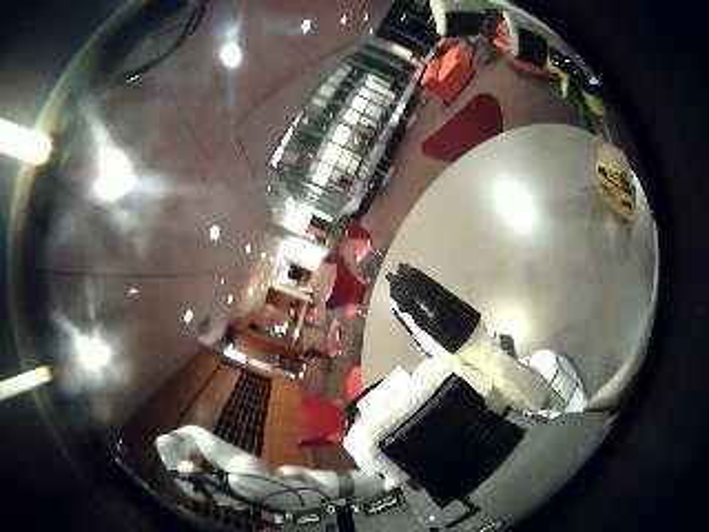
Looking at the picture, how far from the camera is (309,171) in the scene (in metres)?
4.531

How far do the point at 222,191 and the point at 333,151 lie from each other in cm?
321.4

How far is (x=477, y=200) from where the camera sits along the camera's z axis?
0.374 metres

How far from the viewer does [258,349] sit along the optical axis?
4423mm

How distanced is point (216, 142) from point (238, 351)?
5324 mm

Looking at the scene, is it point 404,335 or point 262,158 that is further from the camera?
point 262,158

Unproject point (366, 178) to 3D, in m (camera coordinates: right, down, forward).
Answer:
(0.399, -2.339, 4.450)

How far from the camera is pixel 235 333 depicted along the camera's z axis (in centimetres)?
484.1

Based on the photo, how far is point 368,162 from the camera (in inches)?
167.06

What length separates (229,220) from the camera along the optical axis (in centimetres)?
296.4

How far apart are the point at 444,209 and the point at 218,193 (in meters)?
3.356

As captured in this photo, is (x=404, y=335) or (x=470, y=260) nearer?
(x=470, y=260)

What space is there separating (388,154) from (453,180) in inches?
179.31

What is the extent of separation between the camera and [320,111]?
3.747 meters

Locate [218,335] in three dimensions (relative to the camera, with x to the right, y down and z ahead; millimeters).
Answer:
(-3967, 2190, 3907)

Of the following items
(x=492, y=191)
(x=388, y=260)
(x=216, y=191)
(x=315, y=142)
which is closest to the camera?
(x=492, y=191)

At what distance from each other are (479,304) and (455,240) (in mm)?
199

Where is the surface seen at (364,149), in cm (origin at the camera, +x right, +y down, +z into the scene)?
(35.3, -329.0, 439.7)

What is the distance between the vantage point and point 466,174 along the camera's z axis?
438 mm

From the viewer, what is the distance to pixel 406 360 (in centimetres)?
41.0

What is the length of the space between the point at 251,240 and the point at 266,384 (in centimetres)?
380.9

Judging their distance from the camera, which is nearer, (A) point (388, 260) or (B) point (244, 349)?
(A) point (388, 260)

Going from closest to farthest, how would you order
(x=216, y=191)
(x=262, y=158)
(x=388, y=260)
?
(x=388, y=260)
(x=216, y=191)
(x=262, y=158)
